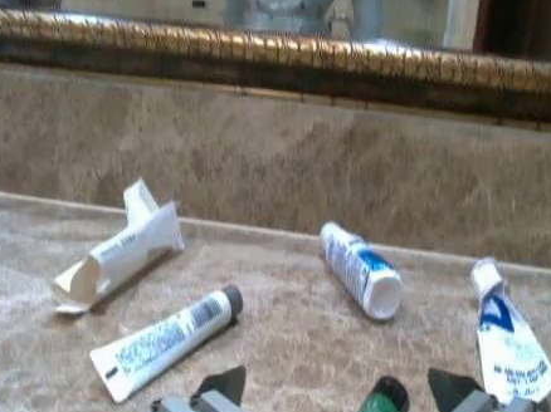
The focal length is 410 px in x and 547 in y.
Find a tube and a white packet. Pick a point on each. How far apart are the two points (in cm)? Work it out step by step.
Tube: at (130, 362), depth ~ 26.7 cm
White packet: at (152, 233), depth ~ 39.7 cm
Offset across the image ~ 7.7 cm
Depth offset = 39.7 - 26.7 = 13.0 cm
Distance = sqrt(offset across the image**2 + depth offset**2) = sqrt(7.7**2 + 13.0**2) = 15.1 cm
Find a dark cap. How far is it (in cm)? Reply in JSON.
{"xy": [233, 295], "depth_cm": 33.5}
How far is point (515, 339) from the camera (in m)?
0.342
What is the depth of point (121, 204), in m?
0.535
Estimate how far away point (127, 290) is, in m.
0.369
